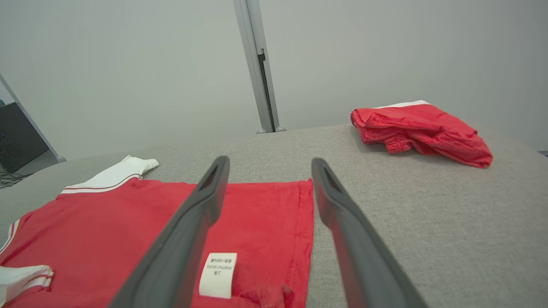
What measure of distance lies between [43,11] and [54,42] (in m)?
0.098

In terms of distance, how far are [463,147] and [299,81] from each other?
49.6 centimetres

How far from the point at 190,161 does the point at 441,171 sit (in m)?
0.384

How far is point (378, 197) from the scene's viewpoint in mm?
234

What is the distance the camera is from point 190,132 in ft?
2.633

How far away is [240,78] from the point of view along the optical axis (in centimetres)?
68.3

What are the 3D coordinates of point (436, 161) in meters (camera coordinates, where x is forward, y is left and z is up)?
(0.273, -0.217, -0.015)

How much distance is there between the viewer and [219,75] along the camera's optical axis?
26.93 inches

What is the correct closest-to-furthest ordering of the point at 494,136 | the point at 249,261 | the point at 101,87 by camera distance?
1. the point at 249,261
2. the point at 494,136
3. the point at 101,87

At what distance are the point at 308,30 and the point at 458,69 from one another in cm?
45.5

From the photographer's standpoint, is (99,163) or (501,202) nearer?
(501,202)

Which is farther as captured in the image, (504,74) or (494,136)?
(504,74)

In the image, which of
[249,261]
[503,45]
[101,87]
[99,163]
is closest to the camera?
[249,261]

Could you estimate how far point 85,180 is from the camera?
39.9 centimetres

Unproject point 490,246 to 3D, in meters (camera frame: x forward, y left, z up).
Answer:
(0.170, -0.188, -0.084)

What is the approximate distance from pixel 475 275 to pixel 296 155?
0.782 feet

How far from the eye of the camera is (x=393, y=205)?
22.2 centimetres

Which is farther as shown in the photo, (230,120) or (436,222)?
(230,120)

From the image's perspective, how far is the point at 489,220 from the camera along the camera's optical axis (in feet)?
0.624

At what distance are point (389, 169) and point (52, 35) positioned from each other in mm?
1070

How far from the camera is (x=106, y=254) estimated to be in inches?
8.81

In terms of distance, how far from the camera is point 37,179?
47.4 cm

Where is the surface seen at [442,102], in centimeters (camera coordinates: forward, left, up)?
(64.6, -53.6, 14.7)
